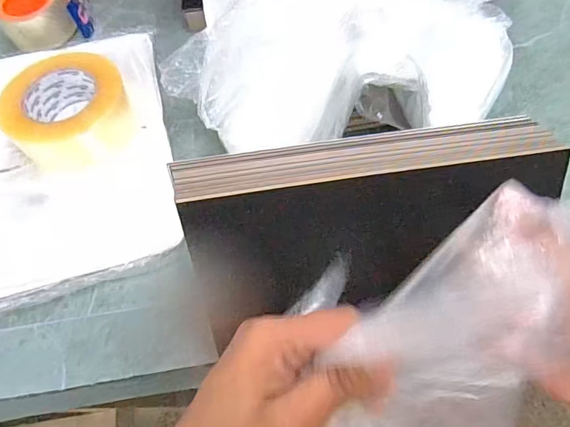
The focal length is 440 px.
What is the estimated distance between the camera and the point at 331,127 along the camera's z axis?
0.393 meters

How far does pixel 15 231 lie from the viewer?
1.545 feet

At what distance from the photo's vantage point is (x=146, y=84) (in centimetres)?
55.9

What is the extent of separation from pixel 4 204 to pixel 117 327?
0.187 meters

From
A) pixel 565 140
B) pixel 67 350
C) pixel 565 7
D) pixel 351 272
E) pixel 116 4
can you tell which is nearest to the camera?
pixel 351 272

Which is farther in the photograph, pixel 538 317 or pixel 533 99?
pixel 533 99

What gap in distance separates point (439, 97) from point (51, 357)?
43.8 cm

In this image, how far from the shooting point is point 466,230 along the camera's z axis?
0.190 meters

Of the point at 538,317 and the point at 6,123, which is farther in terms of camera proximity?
the point at 6,123

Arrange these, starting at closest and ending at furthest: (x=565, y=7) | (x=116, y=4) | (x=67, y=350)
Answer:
(x=67, y=350)
(x=565, y=7)
(x=116, y=4)

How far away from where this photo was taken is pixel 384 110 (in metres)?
0.406

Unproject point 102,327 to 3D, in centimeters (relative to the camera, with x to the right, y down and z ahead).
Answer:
(-17.2, 10.8, 43.3)

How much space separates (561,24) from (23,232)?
0.705 metres

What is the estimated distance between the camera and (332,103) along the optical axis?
1.252 feet

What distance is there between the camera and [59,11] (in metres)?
0.615

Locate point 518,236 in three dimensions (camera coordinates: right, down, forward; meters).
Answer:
(0.101, 0.010, 0.180)

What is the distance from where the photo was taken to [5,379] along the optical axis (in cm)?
42.9

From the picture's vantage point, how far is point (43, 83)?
0.524 m

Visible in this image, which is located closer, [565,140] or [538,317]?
[538,317]

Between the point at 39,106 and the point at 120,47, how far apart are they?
0.131 meters

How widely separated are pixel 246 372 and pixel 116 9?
652 millimetres

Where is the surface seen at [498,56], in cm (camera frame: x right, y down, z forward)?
(22.1, -16.2, 42.9)

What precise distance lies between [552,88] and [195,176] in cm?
46.3
